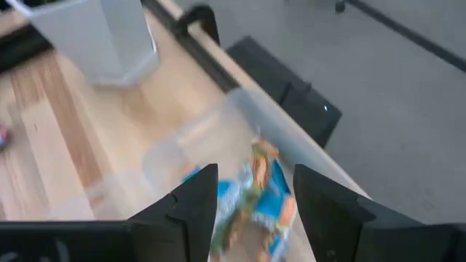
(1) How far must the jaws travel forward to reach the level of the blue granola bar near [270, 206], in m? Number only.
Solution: 0.092
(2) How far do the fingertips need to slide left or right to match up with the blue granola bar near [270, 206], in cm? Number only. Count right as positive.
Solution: 2.4
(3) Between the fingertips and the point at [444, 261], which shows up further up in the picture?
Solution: the fingertips
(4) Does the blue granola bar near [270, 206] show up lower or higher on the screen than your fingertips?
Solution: lower
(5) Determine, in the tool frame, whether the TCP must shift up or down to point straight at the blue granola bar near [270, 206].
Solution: down
